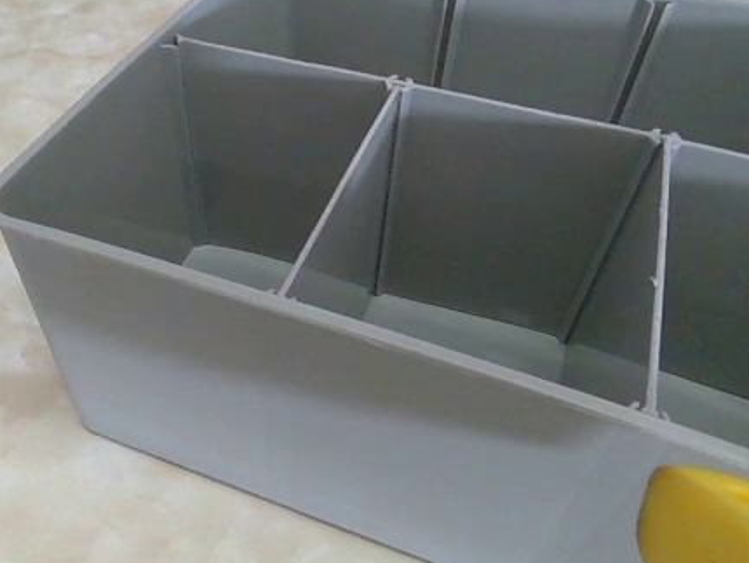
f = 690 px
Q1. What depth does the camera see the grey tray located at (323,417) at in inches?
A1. 5.3 in

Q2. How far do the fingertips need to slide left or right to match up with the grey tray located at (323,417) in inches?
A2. 0.2 in to the right

